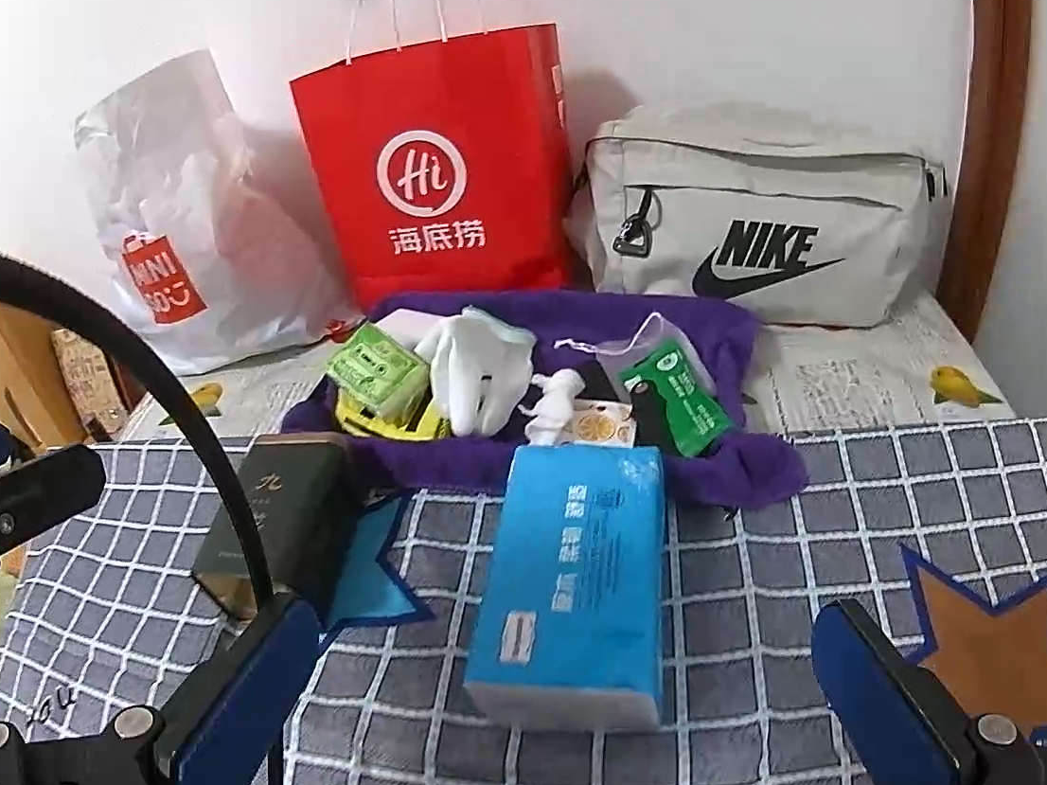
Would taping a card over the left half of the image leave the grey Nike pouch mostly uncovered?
yes
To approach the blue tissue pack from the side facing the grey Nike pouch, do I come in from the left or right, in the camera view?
right
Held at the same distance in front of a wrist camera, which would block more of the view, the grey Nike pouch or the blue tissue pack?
the grey Nike pouch
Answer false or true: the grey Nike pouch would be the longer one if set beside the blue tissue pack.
true
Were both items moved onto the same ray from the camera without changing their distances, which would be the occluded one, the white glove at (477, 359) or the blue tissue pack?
the white glove
